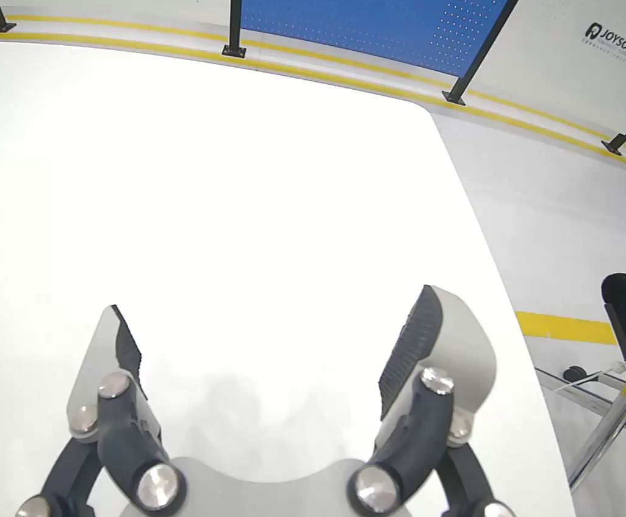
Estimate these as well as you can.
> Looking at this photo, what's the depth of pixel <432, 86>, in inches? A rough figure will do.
approx. 85 in
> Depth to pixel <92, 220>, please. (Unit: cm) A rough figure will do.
approx. 22 cm
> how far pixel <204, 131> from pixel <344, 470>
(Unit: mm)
approx. 343 mm
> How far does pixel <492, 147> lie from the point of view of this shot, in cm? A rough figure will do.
approx. 190 cm
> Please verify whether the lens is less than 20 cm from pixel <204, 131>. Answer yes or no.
no
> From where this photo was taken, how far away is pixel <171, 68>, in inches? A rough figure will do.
approx. 15 in
